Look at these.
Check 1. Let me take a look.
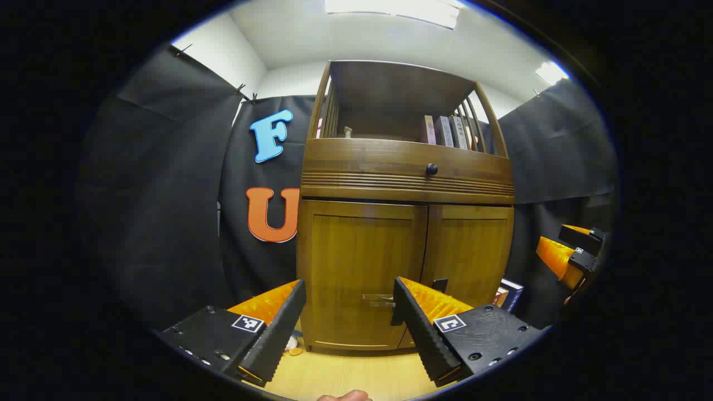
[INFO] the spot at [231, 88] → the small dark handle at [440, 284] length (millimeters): 1342
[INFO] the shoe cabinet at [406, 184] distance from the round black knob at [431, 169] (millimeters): 64
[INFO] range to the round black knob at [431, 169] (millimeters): 330
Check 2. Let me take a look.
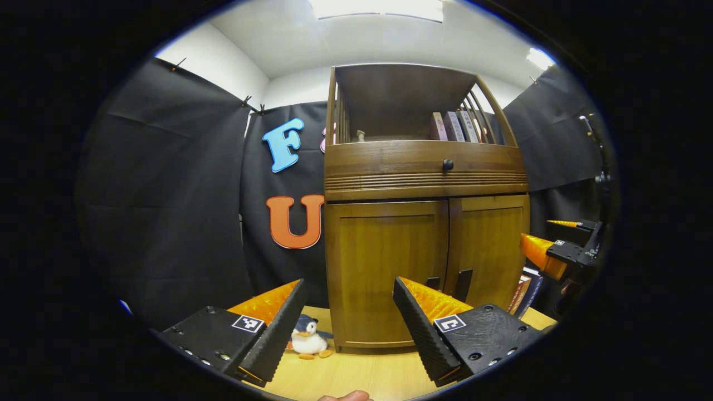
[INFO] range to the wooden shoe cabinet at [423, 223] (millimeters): 334
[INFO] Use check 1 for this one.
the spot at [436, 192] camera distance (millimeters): 333
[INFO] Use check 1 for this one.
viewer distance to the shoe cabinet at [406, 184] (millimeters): 335
